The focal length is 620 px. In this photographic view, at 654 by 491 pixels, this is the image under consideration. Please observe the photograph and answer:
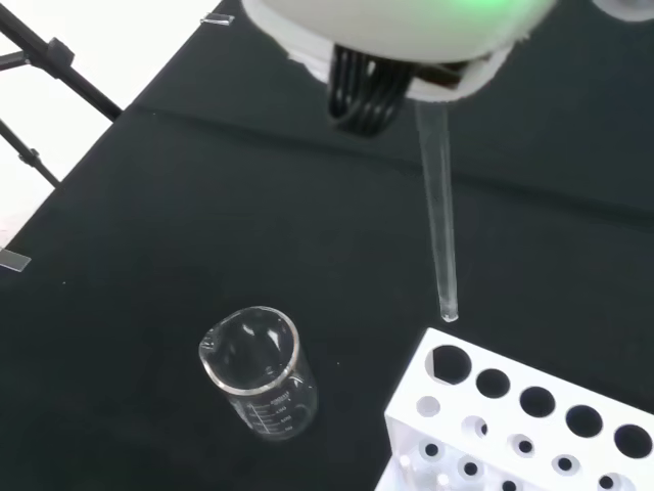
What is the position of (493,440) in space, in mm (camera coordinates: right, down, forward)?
(100, 120, 387)

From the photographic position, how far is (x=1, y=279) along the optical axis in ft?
2.131

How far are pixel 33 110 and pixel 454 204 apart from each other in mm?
1454

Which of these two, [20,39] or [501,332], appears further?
[20,39]

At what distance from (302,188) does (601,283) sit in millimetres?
304

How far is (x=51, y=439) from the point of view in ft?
1.744

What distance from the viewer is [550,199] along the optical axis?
0.606 metres

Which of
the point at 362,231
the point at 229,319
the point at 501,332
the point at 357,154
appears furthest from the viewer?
the point at 357,154

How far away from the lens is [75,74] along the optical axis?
0.795 meters

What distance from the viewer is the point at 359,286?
22.74 inches

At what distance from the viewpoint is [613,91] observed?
681mm

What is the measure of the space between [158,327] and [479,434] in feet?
1.039

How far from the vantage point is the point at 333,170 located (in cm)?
67.4

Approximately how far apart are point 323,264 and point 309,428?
16.1 centimetres

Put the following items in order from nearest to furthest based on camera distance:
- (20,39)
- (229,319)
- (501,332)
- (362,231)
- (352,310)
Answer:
(229,319)
(501,332)
(352,310)
(362,231)
(20,39)

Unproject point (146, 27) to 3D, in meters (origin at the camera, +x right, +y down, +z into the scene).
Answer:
(-0.481, -0.575, 1.650)

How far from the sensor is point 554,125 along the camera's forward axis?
0.665m

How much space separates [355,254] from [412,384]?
0.205 m

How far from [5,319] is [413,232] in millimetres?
407

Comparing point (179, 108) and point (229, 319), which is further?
point (179, 108)

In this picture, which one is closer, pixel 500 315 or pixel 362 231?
pixel 500 315

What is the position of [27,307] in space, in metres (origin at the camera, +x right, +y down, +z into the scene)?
(-0.299, 0.060, 0.622)

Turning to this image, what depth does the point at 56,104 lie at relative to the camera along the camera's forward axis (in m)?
1.728
